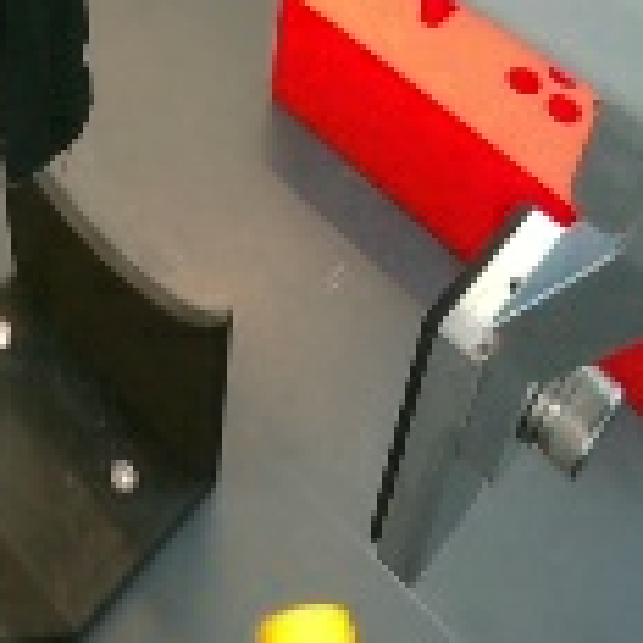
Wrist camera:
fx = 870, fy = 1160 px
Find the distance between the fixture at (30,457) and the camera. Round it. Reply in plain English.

The fixture at (30,457) sits about 33 cm away.

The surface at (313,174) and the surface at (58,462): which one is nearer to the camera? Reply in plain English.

The surface at (58,462) is nearer the lens.

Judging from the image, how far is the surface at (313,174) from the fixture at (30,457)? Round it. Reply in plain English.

approx 19 cm

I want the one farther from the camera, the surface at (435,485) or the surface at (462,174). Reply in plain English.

The surface at (462,174), by depth.

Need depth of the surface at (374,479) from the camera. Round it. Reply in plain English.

It's 36 cm away.

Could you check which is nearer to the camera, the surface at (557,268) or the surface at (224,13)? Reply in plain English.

The surface at (557,268) is closest.

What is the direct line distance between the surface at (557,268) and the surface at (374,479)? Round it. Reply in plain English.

It comes to 25 cm.

